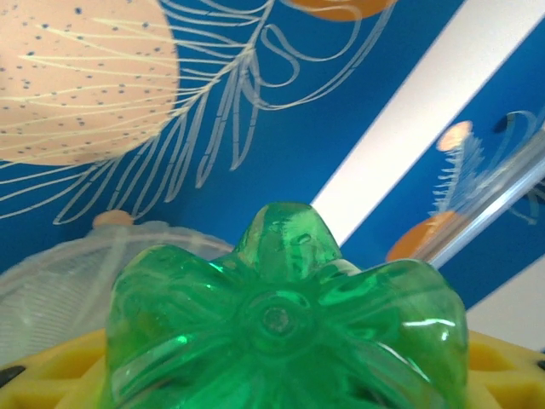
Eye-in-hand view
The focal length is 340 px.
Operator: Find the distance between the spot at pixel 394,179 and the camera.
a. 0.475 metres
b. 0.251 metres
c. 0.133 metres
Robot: a. 0.475 metres
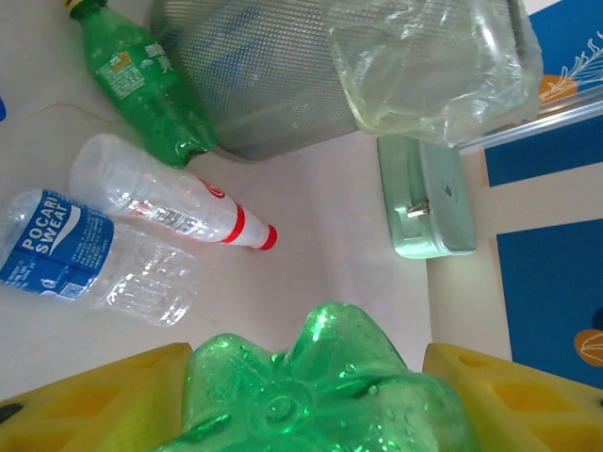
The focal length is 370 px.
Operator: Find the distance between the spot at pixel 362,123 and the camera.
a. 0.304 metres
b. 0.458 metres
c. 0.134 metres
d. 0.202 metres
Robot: a. 0.304 metres
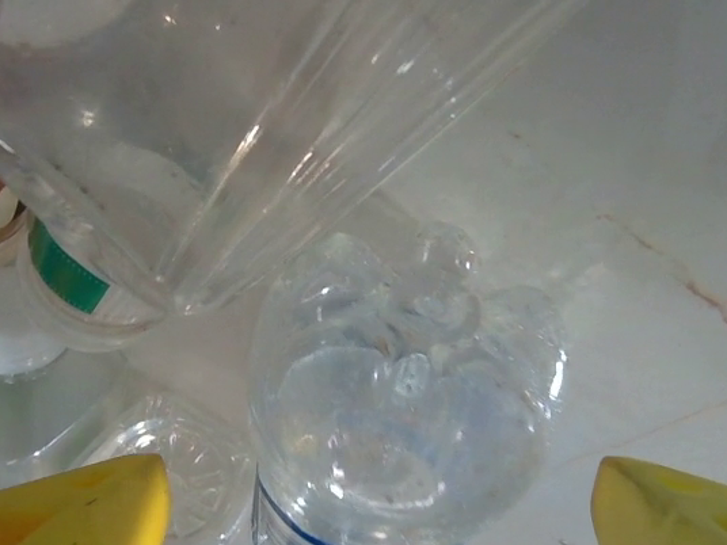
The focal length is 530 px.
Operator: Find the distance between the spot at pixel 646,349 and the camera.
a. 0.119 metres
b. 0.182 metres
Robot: a. 0.119 metres
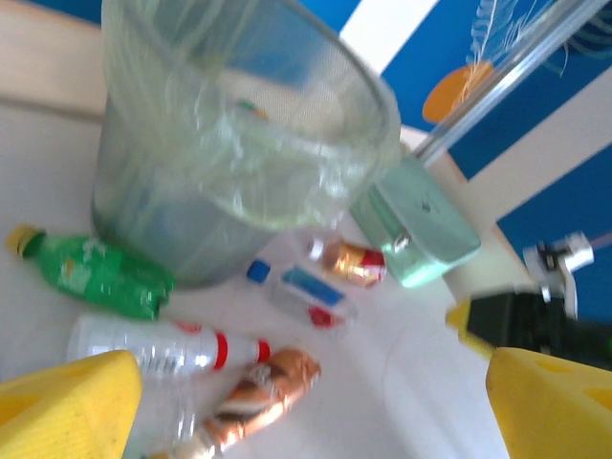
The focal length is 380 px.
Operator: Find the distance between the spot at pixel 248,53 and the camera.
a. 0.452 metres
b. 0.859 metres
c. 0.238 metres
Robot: a. 0.452 metres
